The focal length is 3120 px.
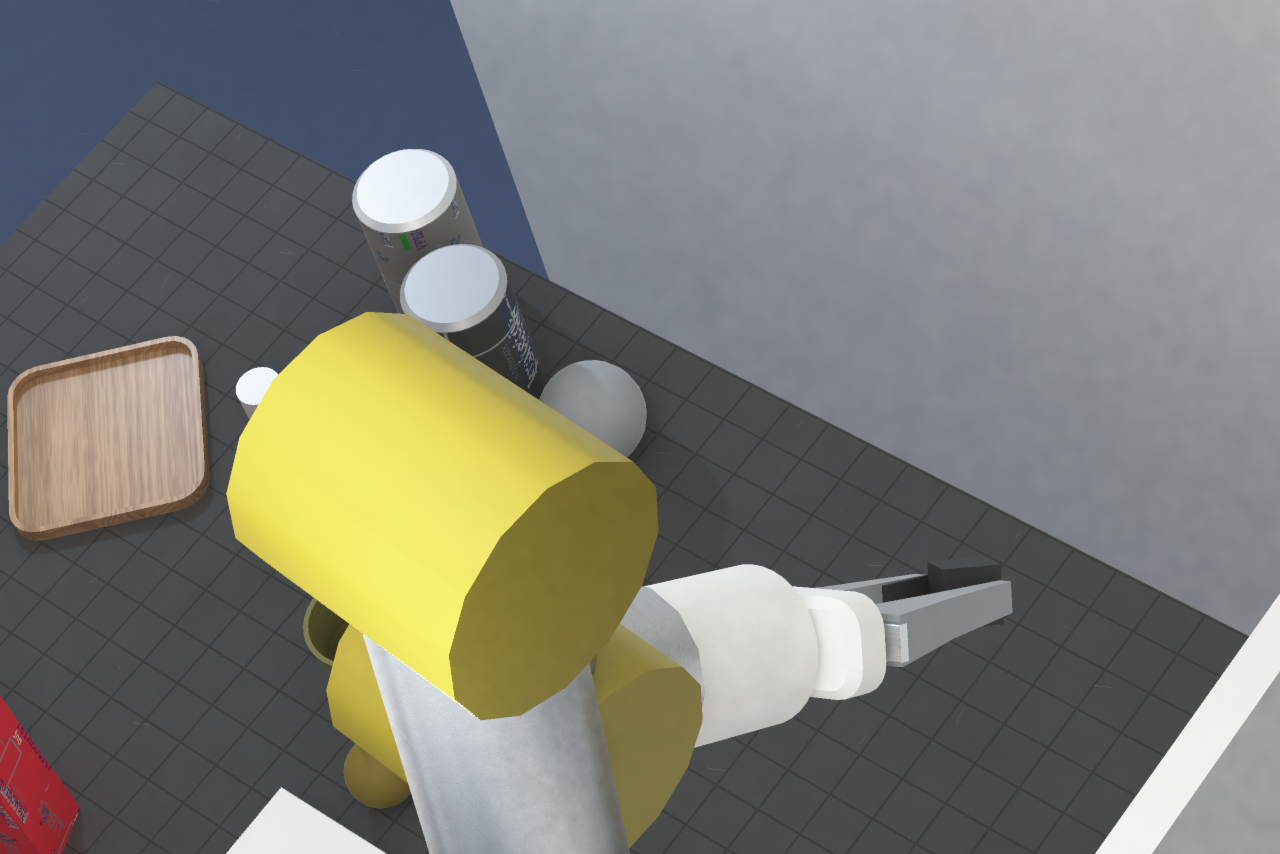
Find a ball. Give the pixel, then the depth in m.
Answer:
[599, 402], 1.868 m

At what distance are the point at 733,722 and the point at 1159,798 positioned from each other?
0.184m

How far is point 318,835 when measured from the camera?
5.811ft

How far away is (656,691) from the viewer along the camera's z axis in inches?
48.31

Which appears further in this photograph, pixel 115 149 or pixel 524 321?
pixel 115 149

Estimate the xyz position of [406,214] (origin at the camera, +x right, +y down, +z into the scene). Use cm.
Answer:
(-14.2, -12.9, 190.2)

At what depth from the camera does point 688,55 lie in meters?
2.257

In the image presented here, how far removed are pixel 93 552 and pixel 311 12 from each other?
5.329ft

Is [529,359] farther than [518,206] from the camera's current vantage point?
No

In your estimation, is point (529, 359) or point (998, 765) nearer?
point (998, 765)

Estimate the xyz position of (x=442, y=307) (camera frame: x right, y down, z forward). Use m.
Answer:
(-0.117, -0.071, 1.856)

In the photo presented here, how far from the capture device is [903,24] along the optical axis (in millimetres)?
2041

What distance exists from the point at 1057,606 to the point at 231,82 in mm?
1852

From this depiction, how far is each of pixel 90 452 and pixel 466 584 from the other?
1.009m

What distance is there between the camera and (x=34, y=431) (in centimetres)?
201.6

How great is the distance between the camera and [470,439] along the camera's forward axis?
1.055m

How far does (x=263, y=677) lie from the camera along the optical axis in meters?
1.878

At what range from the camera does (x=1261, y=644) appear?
4.458 feet
